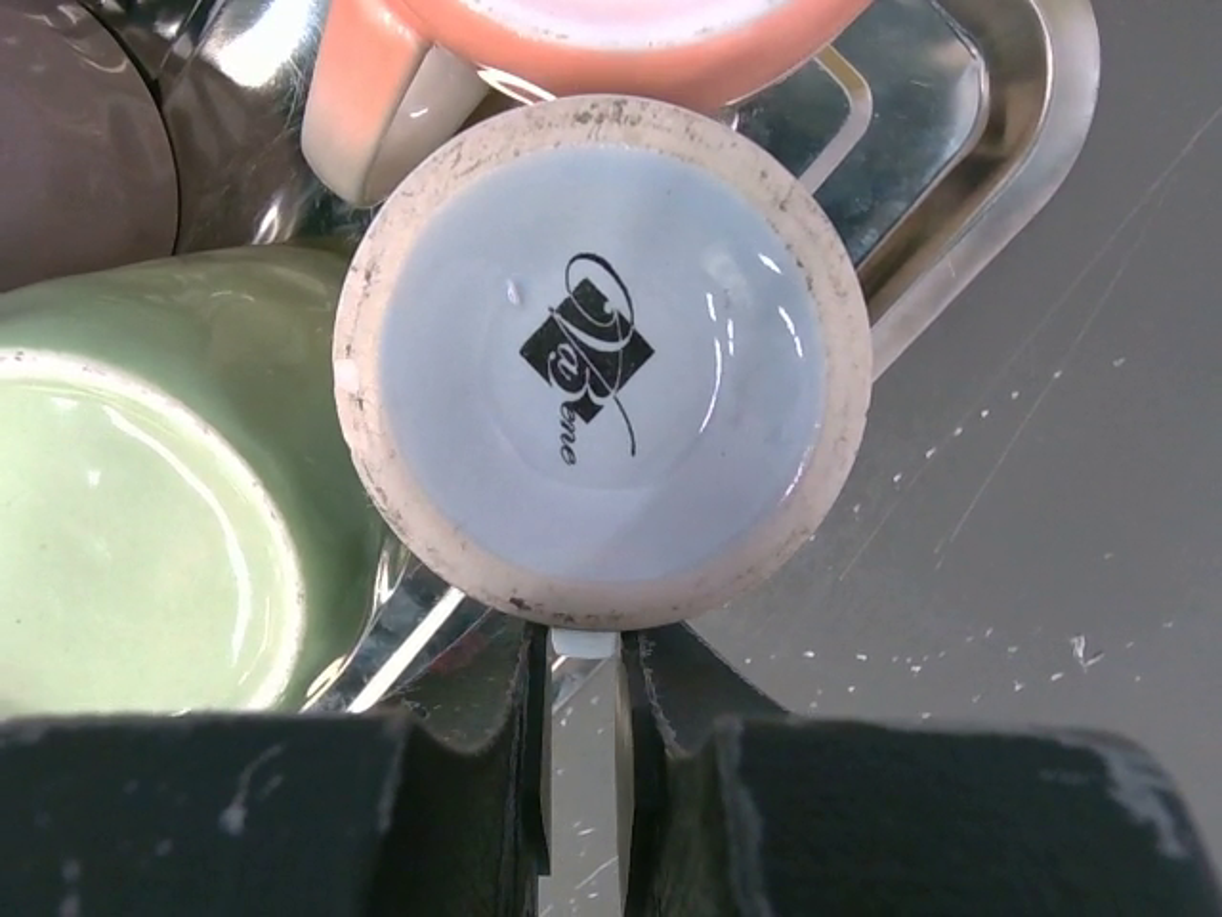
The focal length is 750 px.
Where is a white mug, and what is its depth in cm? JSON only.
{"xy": [602, 365], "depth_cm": 9.6}
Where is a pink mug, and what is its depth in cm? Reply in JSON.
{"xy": [594, 39], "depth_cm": 8.9}
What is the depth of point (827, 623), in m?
0.218
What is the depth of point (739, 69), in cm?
9.3
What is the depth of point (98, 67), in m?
0.155
